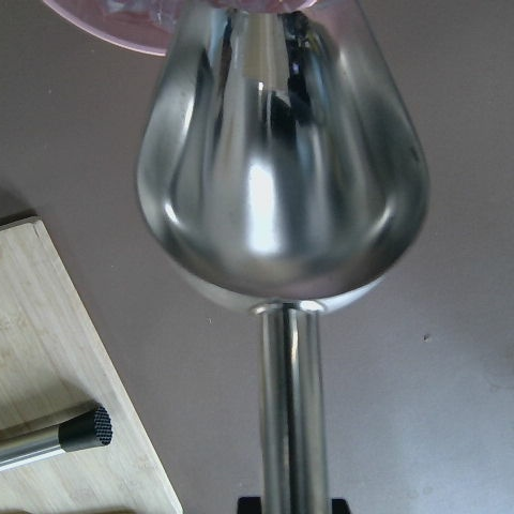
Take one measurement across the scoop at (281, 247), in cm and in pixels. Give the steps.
Real size ~ 7.4 cm
Edge pixels: (193, 283), (427, 188)
Size in the image = sqrt((427 - 193)**2 + (283 - 188)**2) = 253 px
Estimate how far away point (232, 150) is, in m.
0.131
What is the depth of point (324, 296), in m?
0.124
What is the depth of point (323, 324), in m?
0.431
